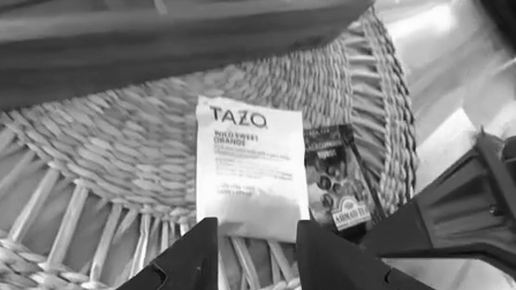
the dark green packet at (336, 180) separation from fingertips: 5.3 inches.
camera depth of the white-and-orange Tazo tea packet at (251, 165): 8.0 inches.
